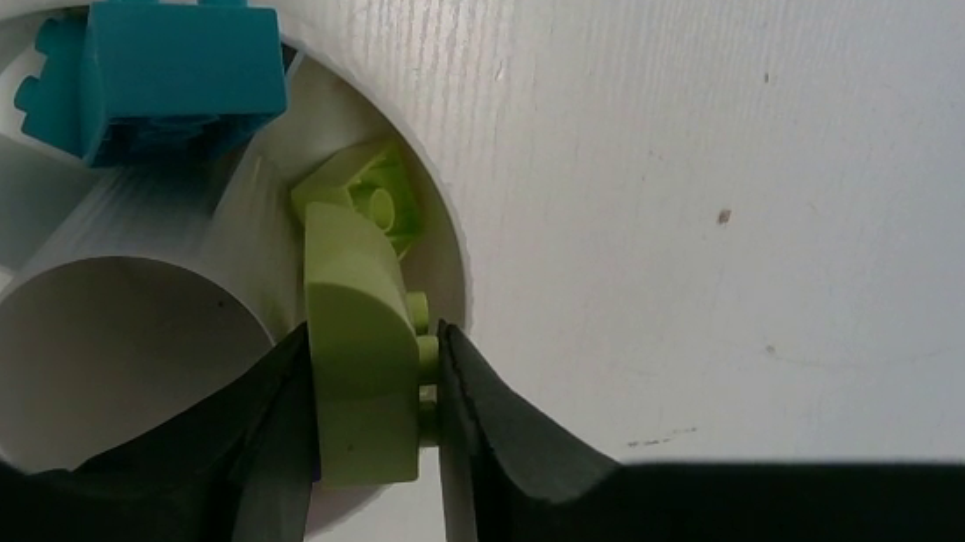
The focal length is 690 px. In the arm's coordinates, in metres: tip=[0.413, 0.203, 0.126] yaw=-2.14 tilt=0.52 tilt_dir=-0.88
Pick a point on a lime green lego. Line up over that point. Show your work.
Lime green lego: pixel (362, 178)
Spot straight below the gripper: (375, 316)
Offset right in the picture ≈ 0.003 m
Offset up in the picture ≈ 0.015 m
Picture right, in the arm's axes = (cos(yaw), sin(yaw)) = (cos(-2.14), sin(-2.14)) = (-0.539, -0.842)
Picture up, in the arm's axes = (-sin(yaw), cos(yaw)) = (0.842, -0.539)
Move = offset right * picture right + offset up * picture up = 0.003 * (-0.539, -0.842) + 0.015 * (0.842, -0.539) = (0.011, -0.011) m
Target = tip + move = (0.413, 0.203) + (0.011, -0.011) = (0.424, 0.192) m
Distance to move = sqrt(0.011^2 + (-0.011)^2) = 0.016 m
Lined up before the move (within 0.02 m)? 0.016 < 0.02, so yes
